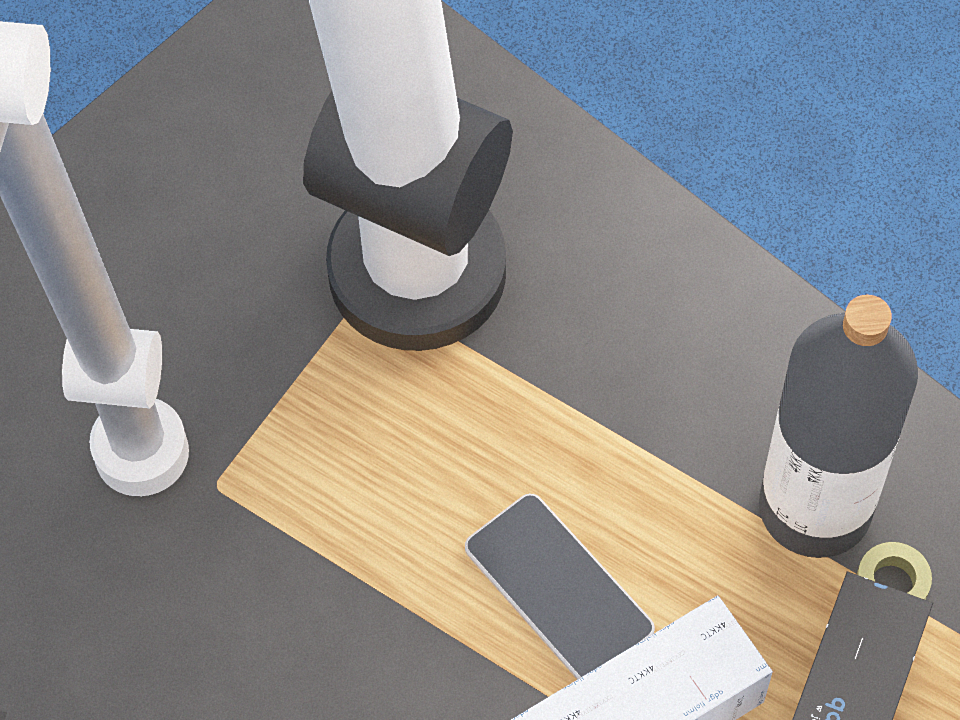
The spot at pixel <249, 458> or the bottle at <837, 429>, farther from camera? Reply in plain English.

I'd go with the spot at pixel <249, 458>.

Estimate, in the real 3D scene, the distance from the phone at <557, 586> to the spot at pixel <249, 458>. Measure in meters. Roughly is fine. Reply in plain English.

They're about 0.3 m apart.

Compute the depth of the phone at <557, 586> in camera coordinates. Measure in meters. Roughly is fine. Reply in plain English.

1.8 m, roughly.

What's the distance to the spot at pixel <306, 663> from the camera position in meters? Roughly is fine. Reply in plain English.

Somewhere near 1.8 m.

